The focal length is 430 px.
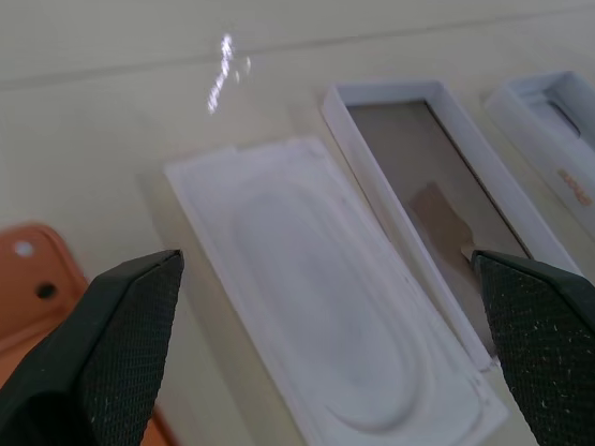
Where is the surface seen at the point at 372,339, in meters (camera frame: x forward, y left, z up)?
(0.206, -0.036, -0.057)

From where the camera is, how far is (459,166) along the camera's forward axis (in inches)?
11.60

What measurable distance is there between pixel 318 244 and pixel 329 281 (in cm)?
2.1

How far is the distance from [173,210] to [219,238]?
27 mm

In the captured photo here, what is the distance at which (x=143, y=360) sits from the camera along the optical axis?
0.252 ft

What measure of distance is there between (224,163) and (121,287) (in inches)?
6.60

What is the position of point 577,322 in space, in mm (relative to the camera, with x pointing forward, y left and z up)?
(67, -44, -16)

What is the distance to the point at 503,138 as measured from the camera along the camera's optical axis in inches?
12.90

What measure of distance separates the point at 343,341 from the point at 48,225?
146 mm

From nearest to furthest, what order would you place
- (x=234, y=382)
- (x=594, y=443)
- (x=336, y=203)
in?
(x=594, y=443)
(x=234, y=382)
(x=336, y=203)

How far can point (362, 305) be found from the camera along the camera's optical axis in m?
0.21

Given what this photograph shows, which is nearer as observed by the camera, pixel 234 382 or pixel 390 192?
pixel 234 382

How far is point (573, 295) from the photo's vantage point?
0.07 metres

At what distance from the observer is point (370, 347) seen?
0.667ft

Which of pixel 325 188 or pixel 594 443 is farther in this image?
pixel 325 188

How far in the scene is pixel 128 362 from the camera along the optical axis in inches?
2.77

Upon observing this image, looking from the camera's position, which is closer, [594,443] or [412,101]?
[594,443]

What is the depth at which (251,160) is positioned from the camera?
0.24 meters

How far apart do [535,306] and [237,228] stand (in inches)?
6.14

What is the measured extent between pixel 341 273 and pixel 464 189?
0.394ft

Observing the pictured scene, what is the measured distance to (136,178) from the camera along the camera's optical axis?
21.4 centimetres

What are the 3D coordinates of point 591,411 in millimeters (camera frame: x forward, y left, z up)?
(63, -44, -28)

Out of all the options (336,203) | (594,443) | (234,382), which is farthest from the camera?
(336,203)
